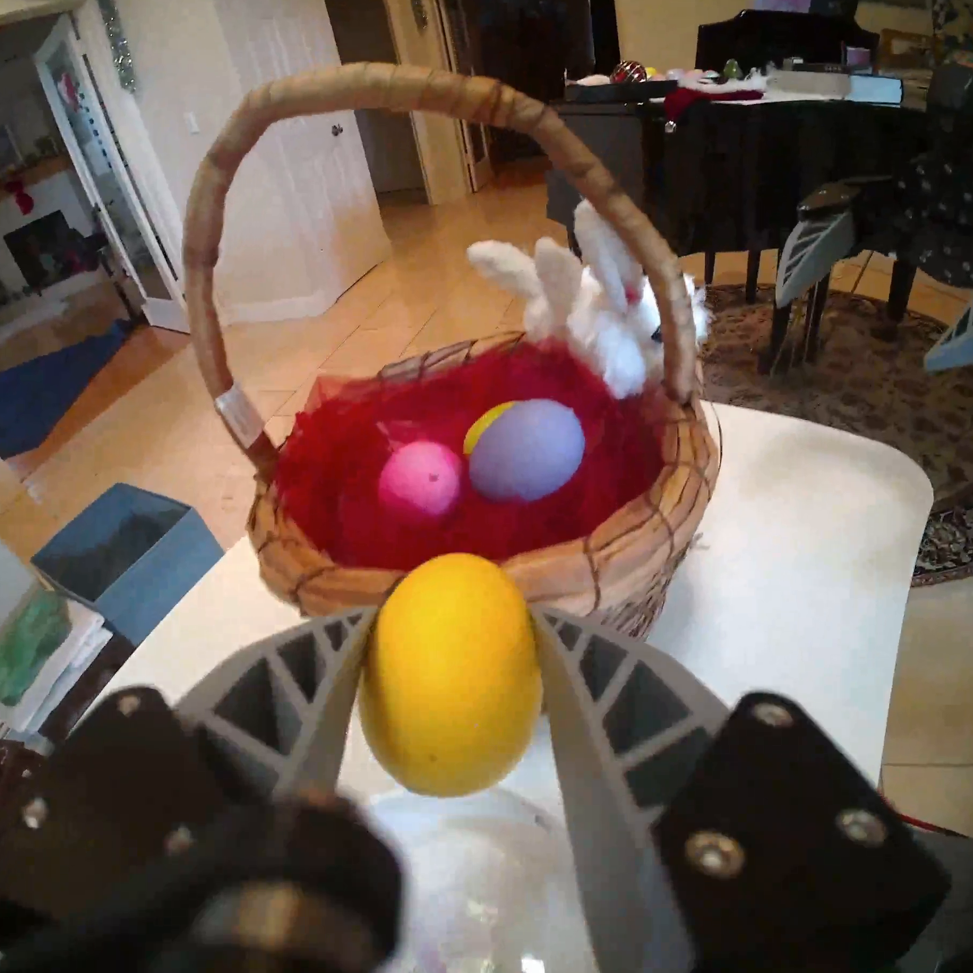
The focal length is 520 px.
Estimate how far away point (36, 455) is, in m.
2.44
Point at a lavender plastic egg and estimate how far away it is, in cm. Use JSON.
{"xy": [528, 454], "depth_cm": 21.2}
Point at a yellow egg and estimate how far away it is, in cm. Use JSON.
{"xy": [452, 675], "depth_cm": 11.3}
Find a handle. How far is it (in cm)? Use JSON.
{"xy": [343, 88], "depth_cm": 16.1}
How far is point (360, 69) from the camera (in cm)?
15.9
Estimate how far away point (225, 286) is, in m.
3.09
